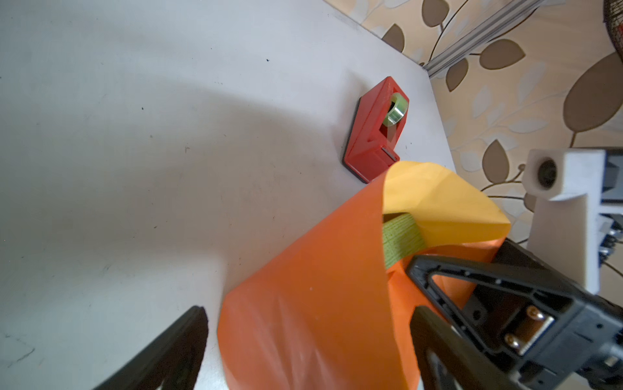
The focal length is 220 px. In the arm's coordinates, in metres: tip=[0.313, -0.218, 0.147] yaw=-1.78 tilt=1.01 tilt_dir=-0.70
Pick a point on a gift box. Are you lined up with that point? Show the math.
Gift box: at (401, 236)
Spot straight below the gripper: (221, 304)
Offset right in the image ~ 0.082 m
Offset up in the image ~ 0.044 m
Image right, in the arm's axes = (cos(yaw), sin(yaw)) = (cos(-1.78), sin(-1.78)) = (-0.208, -0.978)
Image up, in the arm's axes = (-sin(yaw), cos(yaw)) = (0.978, -0.208)
Move = offset right * image right + offset up * image up = 0.082 * (-0.208, -0.978) + 0.044 * (0.978, -0.208) = (0.026, -0.089) m
Target = tip + move = (0.313, -0.218) + (0.026, -0.089) = (0.339, -0.307) m
Length of the move = sqrt(0.026**2 + (-0.089)**2) = 0.093 m
Lined up (within 0.02 m)? 0.093 >= 0.02, so no
